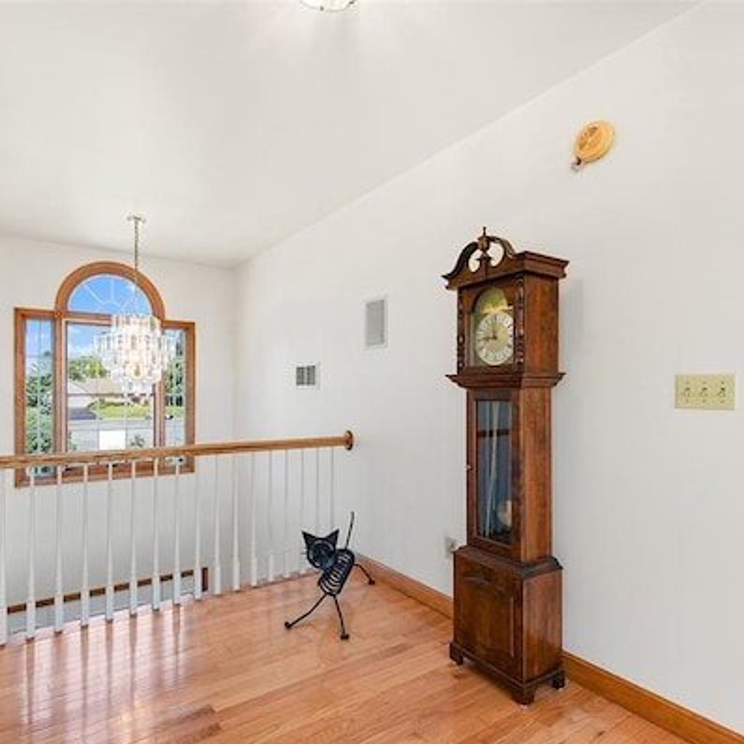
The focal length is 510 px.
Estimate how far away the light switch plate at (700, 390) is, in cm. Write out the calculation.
Opposite edges: (673, 392), (735, 392)
Actual size ≈ 20.6 cm
Size in the image = 735 - 673 = 62 px
Distance from the camera = focal length * actual size / size in the image = 510 * 20.6 / 62 = 169.5 cm
